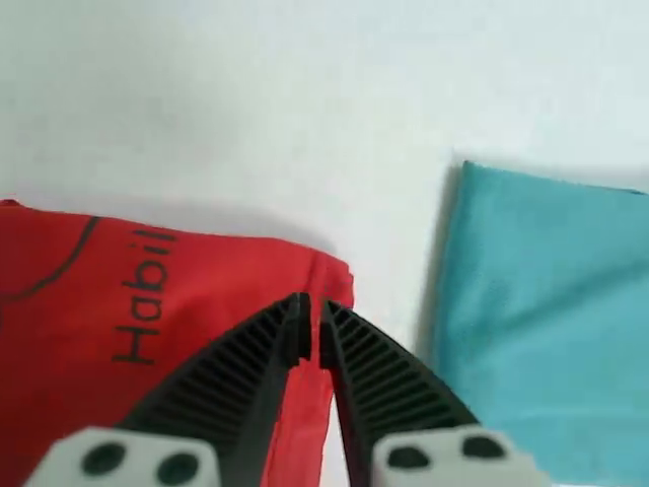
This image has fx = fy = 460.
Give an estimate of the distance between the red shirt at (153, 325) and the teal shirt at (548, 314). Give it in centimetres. Approximately 16.9 centimetres.
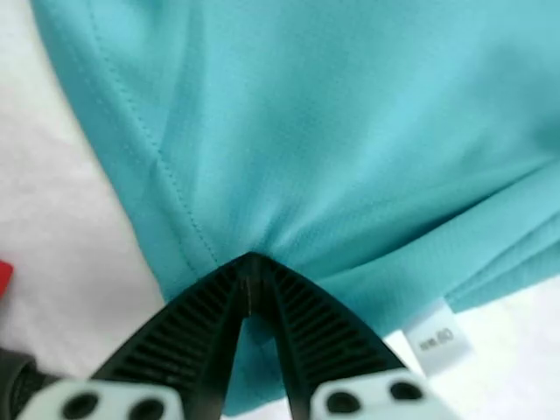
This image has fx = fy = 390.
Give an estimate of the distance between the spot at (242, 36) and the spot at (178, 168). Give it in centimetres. Approximately 3.9 centimetres.
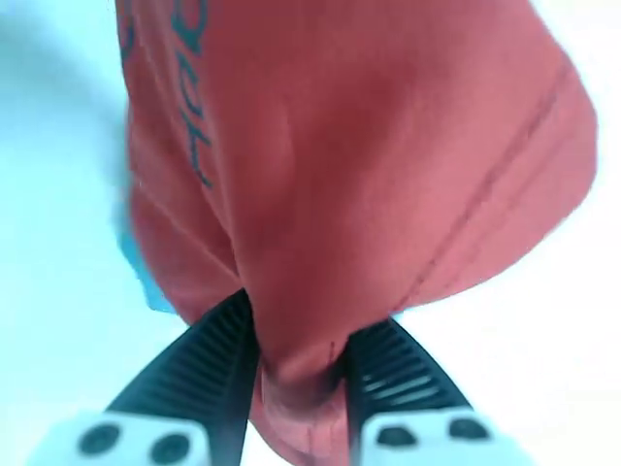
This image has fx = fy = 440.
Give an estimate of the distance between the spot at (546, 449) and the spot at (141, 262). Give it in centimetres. Approximately 29.5 centimetres.
